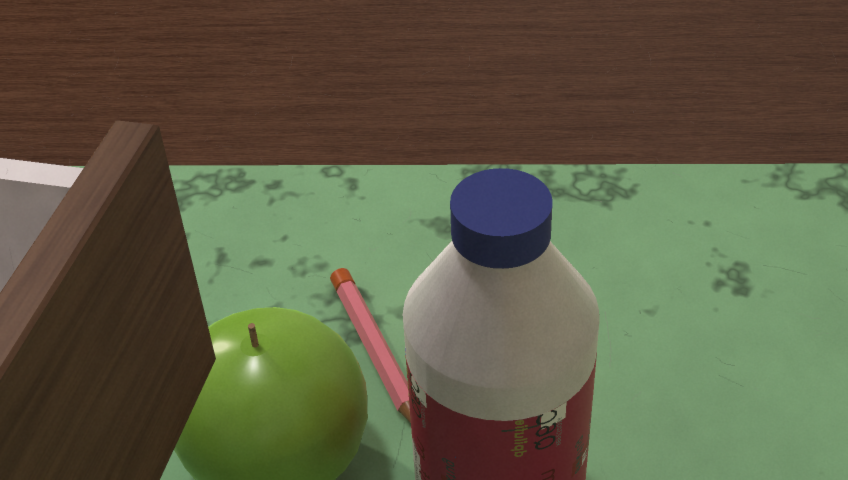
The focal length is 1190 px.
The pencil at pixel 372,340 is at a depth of 0.509 m.
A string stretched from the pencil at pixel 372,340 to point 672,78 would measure 1.793 m.
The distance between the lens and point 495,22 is 2.361 m.
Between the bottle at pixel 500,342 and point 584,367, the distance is 0.033 m.
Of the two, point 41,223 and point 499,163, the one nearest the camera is point 41,223.
